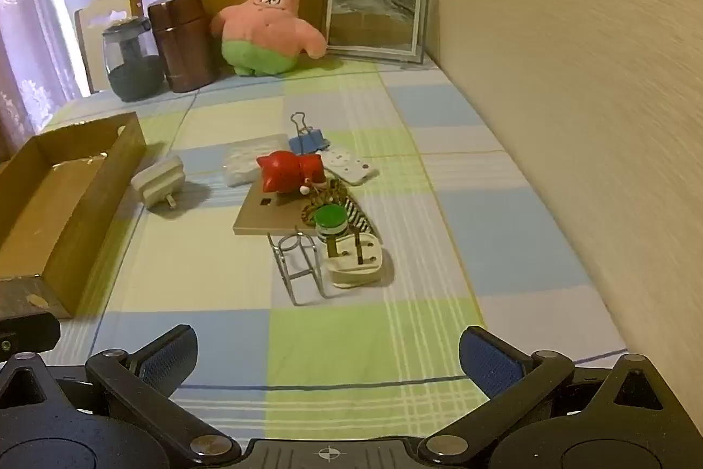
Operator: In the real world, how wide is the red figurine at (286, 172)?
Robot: My estimate is 42 mm.
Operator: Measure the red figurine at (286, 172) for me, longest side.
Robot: Around 67 mm, longest side.
